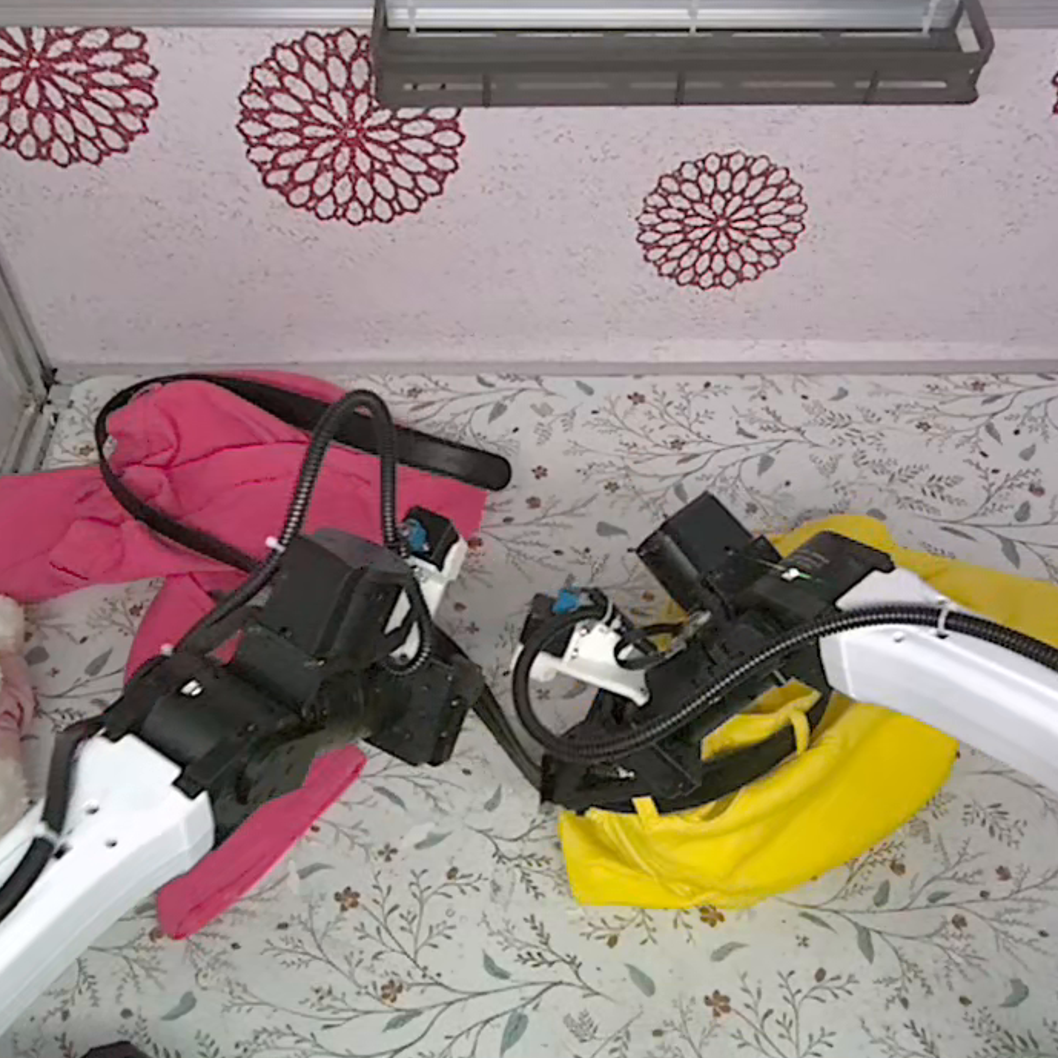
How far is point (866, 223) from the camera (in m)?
1.143
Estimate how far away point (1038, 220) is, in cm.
114.0
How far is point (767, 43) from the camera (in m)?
0.948
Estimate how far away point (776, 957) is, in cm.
85.2
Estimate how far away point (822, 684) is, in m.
0.626
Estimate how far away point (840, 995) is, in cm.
83.6
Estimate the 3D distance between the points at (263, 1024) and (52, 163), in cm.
77.9
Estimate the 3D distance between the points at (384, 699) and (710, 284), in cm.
69.4
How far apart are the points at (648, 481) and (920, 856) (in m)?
0.425
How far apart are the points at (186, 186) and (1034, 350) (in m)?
0.911
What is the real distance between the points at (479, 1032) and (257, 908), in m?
0.194
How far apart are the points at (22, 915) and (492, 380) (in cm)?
84.5
